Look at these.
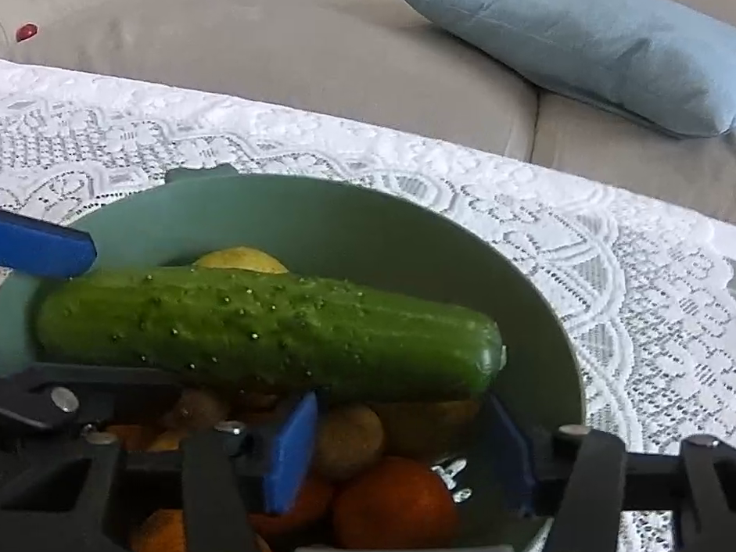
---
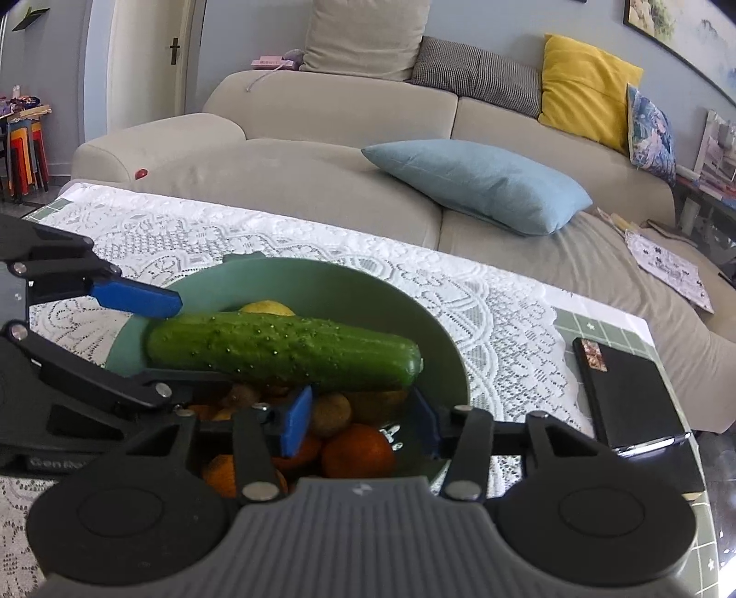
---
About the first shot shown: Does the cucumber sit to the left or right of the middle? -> Left.
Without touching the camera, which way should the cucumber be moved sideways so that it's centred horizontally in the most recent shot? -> Right.
